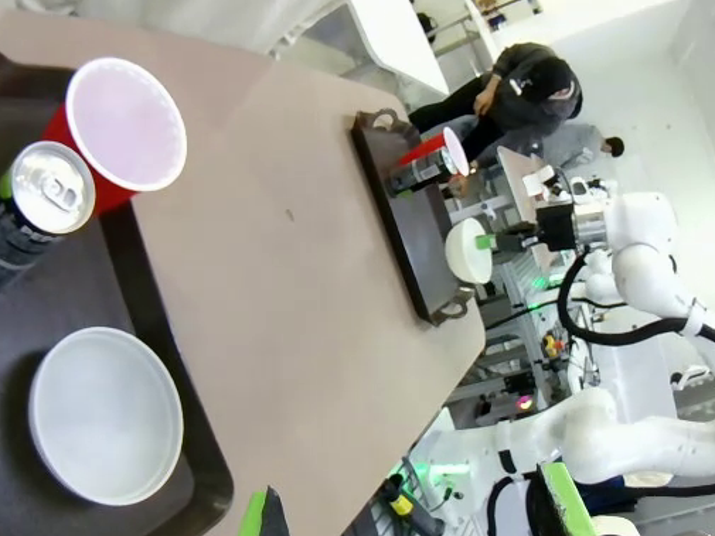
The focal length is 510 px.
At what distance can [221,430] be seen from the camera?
0.449 meters

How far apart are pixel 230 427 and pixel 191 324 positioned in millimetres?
104

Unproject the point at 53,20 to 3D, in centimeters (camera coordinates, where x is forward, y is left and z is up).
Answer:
(38.5, 28.6, 23.6)

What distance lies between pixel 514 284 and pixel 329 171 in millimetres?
1969

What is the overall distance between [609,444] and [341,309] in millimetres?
519

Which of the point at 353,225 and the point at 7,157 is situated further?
the point at 353,225

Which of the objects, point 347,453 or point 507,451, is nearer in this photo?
point 347,453

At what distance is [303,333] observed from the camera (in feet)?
1.953

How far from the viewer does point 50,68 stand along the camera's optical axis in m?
0.343

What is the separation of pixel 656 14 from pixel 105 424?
4.592 metres

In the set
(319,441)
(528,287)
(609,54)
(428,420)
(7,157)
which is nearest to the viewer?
(7,157)

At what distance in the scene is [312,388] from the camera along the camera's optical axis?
58.0cm

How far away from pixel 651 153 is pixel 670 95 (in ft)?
1.852

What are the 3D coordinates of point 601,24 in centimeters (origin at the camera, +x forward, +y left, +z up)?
(353.2, -194.7, 201.0)

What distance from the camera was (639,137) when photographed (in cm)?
387.0

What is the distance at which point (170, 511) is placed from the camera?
14.55 inches

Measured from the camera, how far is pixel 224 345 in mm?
484

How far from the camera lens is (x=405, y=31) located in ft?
5.057

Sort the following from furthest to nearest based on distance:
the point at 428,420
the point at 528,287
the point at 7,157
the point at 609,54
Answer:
the point at 609,54
the point at 528,287
the point at 428,420
the point at 7,157

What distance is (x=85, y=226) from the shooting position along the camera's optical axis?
1.247 ft

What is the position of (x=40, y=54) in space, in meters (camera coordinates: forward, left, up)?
(0.370, 0.282, 0.194)

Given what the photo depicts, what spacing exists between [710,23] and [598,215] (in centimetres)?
384.3
